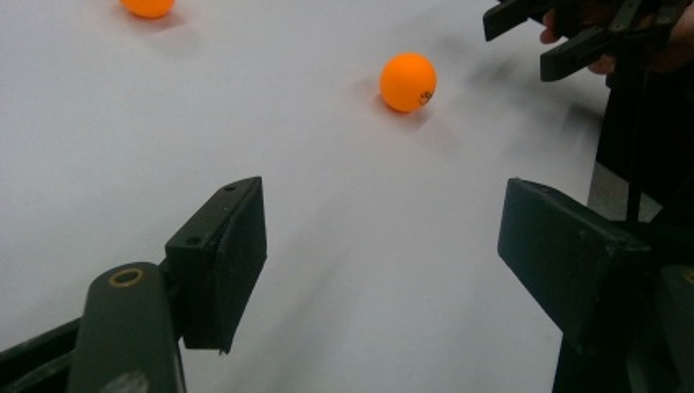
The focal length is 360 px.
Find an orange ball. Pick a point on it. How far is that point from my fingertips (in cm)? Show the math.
Where the fingertips would meet: at (378, 202), depth ≈ 11.2 cm
Orange ball: at (408, 74), depth ≈ 23.8 cm
Forward = object depth − fingertip depth = 23.8 − 11.2 = 12.6 cm
Right of the fingertips ≈ 3.1 cm
Down from the fingertips ≈ -8.4 cm
Total distance = √(forward² + right² + down²) = √(12.6² + 3.1² + (-8.4)²) = 15.5 cm
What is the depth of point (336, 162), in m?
0.22
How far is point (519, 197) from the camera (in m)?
0.10
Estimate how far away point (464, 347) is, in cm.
16.8
